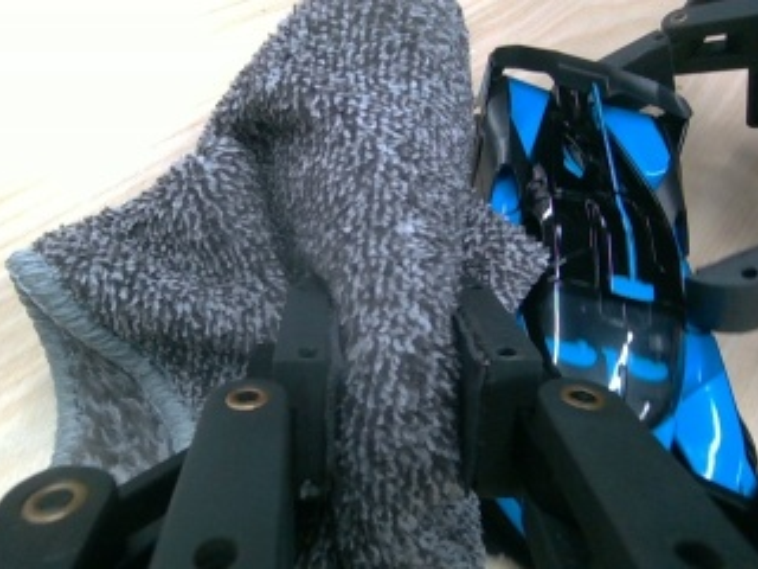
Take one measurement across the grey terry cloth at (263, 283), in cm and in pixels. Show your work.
Physical span ≈ 9.9 cm
Opposite edges: (15, 283), (531, 283)
Span in pixels = 531 - 15 = 516 px
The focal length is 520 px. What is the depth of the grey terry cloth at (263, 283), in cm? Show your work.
Depth = focal length * physical span / span in pixels = 520 * 9.9 / 516 = 10.0 cm
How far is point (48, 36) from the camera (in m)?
0.177
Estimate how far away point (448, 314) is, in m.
0.083
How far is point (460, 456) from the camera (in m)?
0.077
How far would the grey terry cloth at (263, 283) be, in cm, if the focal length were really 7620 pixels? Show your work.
Depth = focal length * physical span / span in pixels = 7620 * 9.9 / 516 = 146.2 cm
